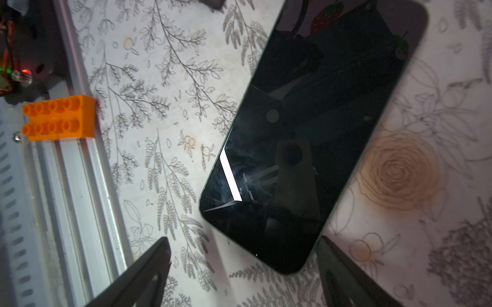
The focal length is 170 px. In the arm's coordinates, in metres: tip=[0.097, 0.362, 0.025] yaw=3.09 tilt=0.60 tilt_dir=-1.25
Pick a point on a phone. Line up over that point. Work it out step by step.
Phone: pixel (306, 133)
Going straight down, the gripper lands at: (245, 239)
Gap right in the image ≈ 0.037 m
Gap up in the image ≈ 0.059 m
Image right, in the arm's axes = (cos(yaw), sin(yaw)) = (cos(3.09), sin(3.09)) = (-0.999, 0.052)
Image up, in the arm's axes = (-sin(yaw), cos(yaw)) = (-0.052, -0.999)
Move = gap right × image right + gap up × image up = 0.037 × (-0.999, 0.052) + 0.059 × (-0.052, -0.999) = (-0.040, -0.057) m
Target = tip + move = (0.097, 0.362) + (-0.040, -0.057) = (0.057, 0.305) m
Length of the move = √((-0.040)² + (-0.057)²) = 0.070 m
Lined up before the move (within 0.02 m)? 0.070 ≥ 0.02, so no
